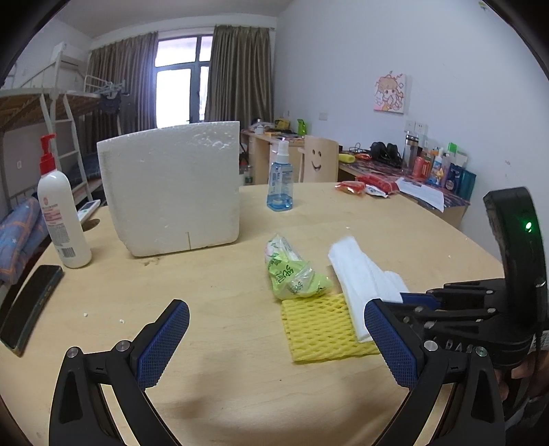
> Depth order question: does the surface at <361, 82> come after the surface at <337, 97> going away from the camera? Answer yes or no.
No.
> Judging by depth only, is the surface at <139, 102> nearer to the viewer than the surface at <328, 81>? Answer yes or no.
No.
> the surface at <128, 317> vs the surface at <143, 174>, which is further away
surface at <143, 174>
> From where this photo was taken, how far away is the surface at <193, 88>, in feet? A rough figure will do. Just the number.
9
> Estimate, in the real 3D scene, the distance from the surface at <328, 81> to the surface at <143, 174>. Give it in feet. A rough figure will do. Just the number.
7
